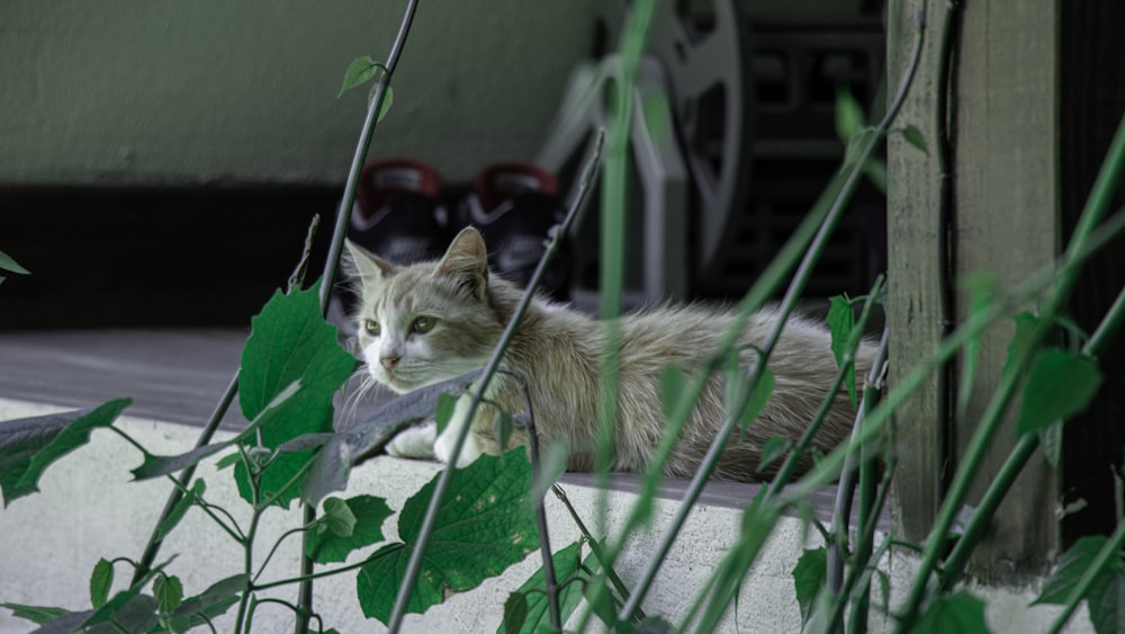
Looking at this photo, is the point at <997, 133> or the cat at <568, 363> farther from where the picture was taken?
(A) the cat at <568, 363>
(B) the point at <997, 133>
(A)

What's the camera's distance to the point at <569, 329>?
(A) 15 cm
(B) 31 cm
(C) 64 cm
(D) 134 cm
(D)

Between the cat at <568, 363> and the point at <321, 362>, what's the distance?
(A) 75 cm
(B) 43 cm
(B)

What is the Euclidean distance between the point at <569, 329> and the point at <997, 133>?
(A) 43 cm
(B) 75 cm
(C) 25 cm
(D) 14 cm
(A)

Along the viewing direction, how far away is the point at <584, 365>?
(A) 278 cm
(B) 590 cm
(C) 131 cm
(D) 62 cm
(C)

